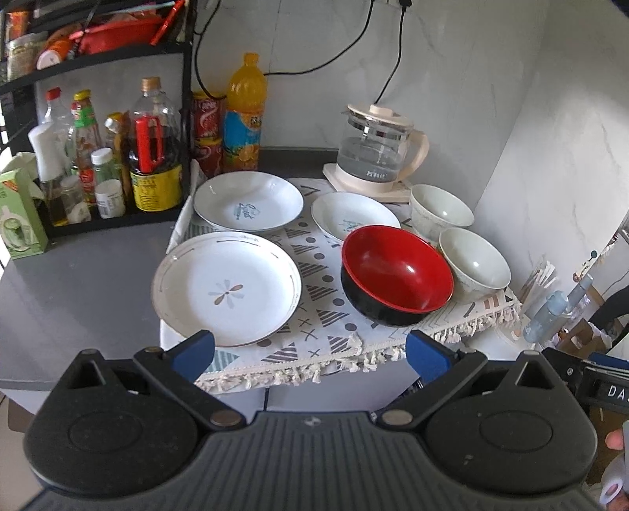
I want to know how far the spot at pixel (x=269, y=141) is from the camera. Round it. Tell me briefly. Roughly 0.70 m.
Looking at this photo, what's the depth of the spot at pixel (x=127, y=91)? Round it. Tell me briefly. 0.46 m or so.
the depth at the spot at pixel (x=267, y=133)? Round it. Tell me briefly. Close to 0.68 m.
